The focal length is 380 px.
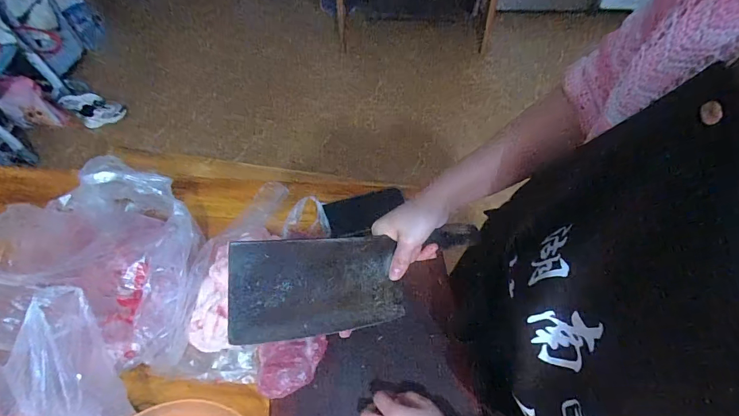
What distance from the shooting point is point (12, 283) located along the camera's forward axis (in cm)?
40.1

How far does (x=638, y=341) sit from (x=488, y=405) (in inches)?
8.02

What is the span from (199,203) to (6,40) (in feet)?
4.580

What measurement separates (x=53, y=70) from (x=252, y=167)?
1.260 metres

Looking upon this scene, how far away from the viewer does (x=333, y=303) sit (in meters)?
0.414

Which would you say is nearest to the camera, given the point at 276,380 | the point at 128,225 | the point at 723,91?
the point at 723,91

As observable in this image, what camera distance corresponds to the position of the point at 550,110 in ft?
1.275

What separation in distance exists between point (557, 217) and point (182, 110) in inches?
73.03

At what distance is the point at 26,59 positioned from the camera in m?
1.480

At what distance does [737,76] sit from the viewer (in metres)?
0.192

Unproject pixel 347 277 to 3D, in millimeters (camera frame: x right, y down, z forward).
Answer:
(-25, 77, 418)

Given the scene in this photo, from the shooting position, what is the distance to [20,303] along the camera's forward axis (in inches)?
15.94

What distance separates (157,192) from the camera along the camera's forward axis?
0.497 metres

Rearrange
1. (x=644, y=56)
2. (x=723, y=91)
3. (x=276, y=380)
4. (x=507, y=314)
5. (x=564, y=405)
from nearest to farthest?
1. (x=723, y=91)
2. (x=644, y=56)
3. (x=564, y=405)
4. (x=507, y=314)
5. (x=276, y=380)

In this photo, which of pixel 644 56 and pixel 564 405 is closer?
pixel 644 56

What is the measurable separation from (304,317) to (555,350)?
0.237 m

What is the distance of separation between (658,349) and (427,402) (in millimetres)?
288

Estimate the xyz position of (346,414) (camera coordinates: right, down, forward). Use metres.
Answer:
(-0.030, 0.270, 0.494)

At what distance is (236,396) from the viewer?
20.53 inches

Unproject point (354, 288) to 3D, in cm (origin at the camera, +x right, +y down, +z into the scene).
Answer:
(-1.7, 9.0, 42.3)

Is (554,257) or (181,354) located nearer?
(554,257)

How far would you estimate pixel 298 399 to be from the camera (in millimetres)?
500

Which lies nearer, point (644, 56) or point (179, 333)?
point (644, 56)
